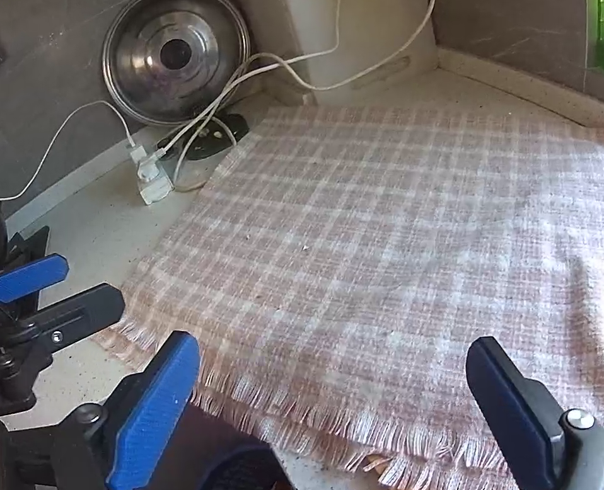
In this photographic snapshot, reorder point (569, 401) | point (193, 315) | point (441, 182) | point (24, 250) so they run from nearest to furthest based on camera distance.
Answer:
point (569, 401) → point (193, 315) → point (441, 182) → point (24, 250)

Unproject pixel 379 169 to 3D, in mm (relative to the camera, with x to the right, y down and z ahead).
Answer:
(99, -98, 489)

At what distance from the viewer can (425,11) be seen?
61.0 cm

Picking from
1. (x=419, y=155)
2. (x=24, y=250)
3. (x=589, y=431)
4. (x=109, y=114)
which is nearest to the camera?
(x=589, y=431)

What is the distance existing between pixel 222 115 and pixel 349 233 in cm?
44.0

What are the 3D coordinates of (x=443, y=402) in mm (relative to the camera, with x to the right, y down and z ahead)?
(100, 115, 250)

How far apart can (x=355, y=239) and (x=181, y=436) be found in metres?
0.378

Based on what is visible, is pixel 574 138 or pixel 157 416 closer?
pixel 157 416

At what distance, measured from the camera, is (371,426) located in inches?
10.24

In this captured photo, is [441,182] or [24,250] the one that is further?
[24,250]

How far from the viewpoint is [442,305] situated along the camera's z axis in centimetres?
31.2

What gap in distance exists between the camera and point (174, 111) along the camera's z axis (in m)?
0.741

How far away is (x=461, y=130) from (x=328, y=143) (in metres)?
0.199

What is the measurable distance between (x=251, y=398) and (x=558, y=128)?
520 mm

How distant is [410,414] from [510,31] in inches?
23.01

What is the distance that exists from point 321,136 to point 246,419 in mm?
426

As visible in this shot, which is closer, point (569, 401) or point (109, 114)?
point (569, 401)

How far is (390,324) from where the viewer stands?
0.315 meters

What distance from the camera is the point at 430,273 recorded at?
0.340 m

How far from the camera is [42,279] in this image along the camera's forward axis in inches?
8.01

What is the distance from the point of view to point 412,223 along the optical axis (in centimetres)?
40.6

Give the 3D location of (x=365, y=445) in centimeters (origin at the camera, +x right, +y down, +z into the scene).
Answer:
(4.3, 14.5, 25.1)

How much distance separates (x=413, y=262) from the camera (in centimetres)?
36.4
